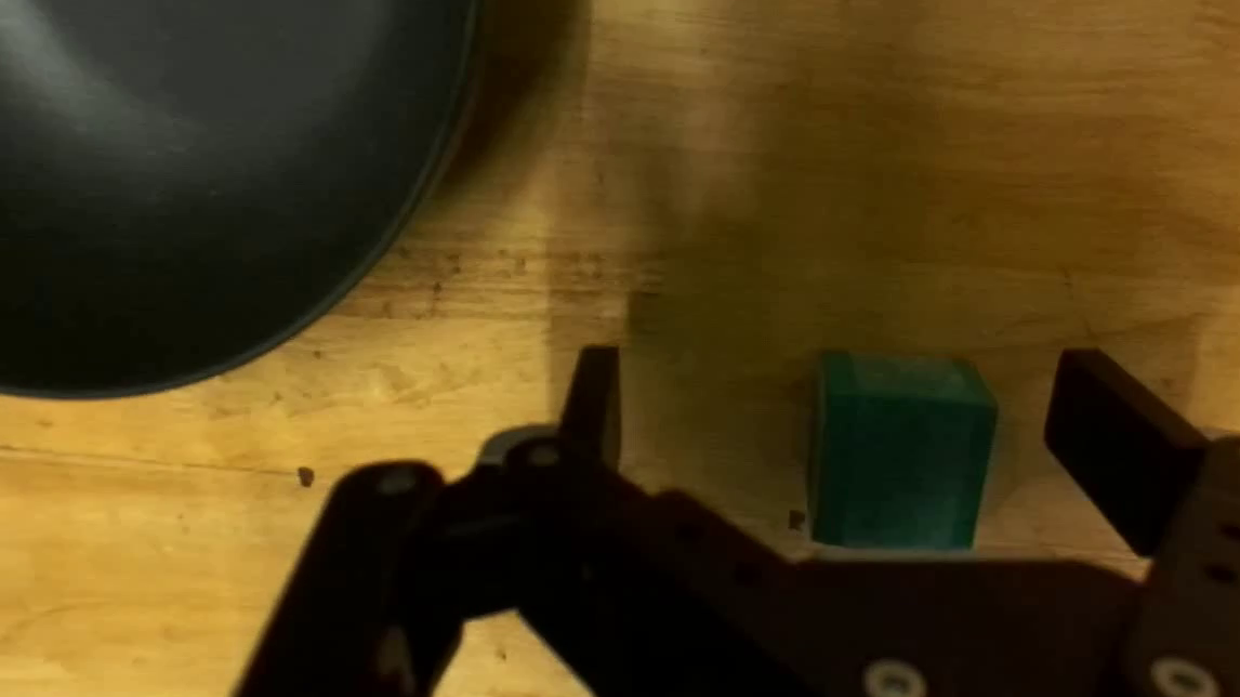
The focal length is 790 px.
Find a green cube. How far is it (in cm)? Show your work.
Pixel: (904, 465)
Opposite edges: (810, 447), (989, 460)
Apparent size = sqrt((989 - 810)^2 + (460 - 447)^2) = 179 px
Real size ≈ 3.7 cm
Depth = focal length * real size / apparent size = 790 * 3.7 / 179 = 16.3 cm
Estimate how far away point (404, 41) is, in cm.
17.1
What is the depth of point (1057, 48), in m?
0.166
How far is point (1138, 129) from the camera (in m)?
0.169
